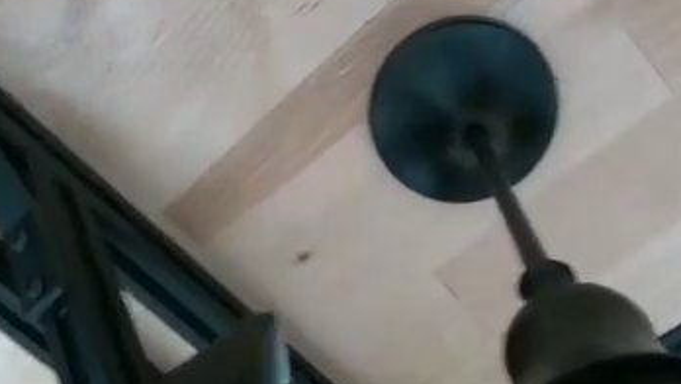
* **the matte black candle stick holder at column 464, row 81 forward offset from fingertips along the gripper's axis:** 12.7 cm
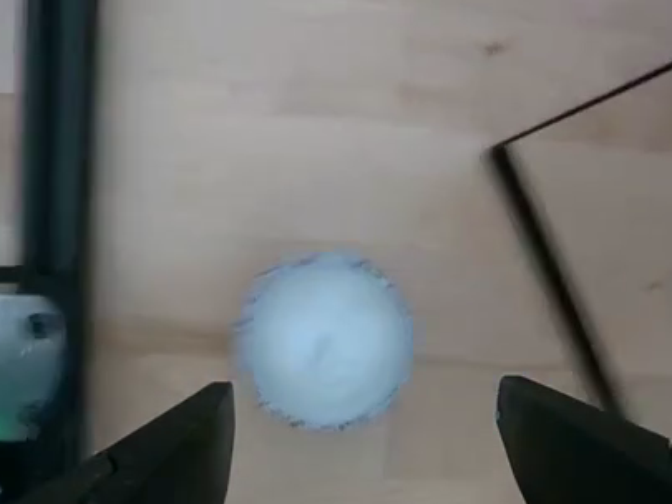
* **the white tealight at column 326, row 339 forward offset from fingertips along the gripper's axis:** 6.6 cm
